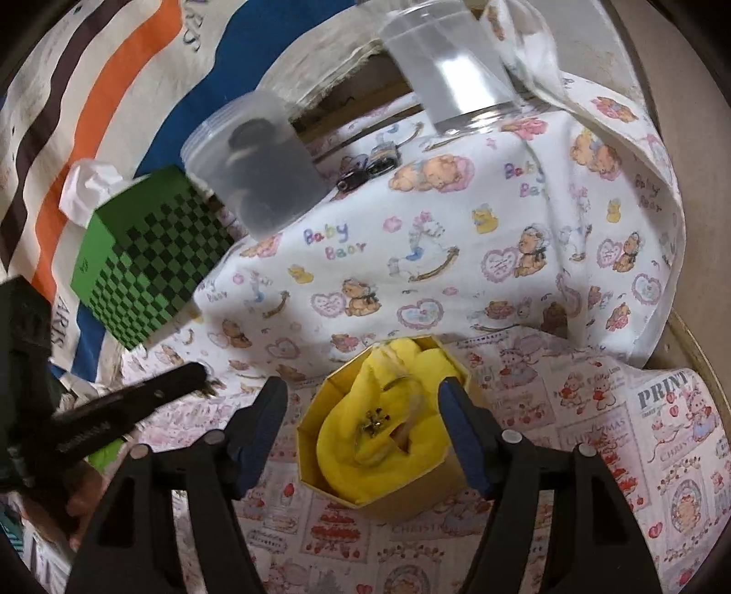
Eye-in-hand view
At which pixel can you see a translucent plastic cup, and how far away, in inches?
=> column 256, row 169, 6.8 in
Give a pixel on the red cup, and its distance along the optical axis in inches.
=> There isn't a red cup in this view.
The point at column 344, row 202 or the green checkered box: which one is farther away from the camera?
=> the green checkered box
